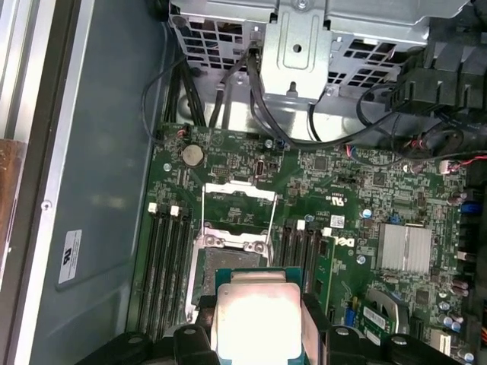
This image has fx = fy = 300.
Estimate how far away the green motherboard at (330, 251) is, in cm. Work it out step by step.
Physical size ≈ 30.1 cm
Edges: (141, 227), (456, 267)
Size in pixels = √((456 - 141)² + (267 - 227)²) = 318 px
Depth = focal length · physical size / size in pixels = 300 · 30.1 / 318 = 28.4 cm
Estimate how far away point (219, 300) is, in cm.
14.9
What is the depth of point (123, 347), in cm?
9.8
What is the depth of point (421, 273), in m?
0.28
